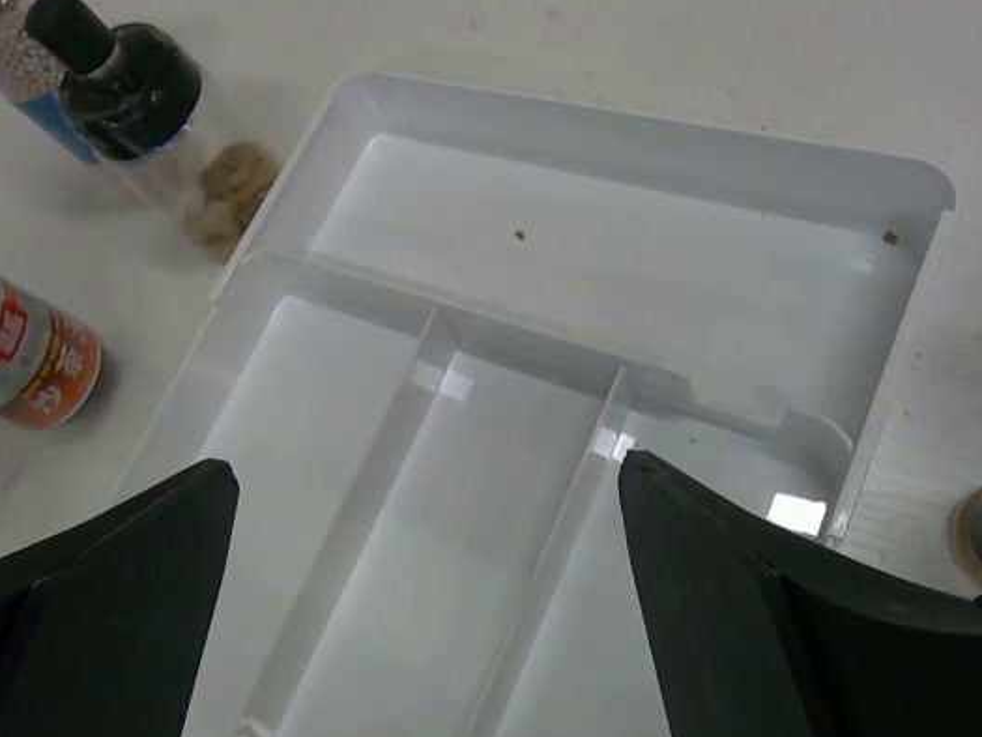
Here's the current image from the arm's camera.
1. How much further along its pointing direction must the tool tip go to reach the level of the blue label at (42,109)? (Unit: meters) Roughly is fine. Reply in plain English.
The forward offset of the blue label at (42,109) from the gripper's fingertips along the gripper's pointing direction is 0.25 m.
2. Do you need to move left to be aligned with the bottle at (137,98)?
yes
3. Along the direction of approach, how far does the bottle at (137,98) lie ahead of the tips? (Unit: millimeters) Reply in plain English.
Projected onto the approach axis, the distance from the fingertips to the bottle at (137,98) comes to 202 mm.
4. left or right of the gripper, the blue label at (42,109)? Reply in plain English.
With the gripper as reference, the blue label at (42,109) sits to the left.
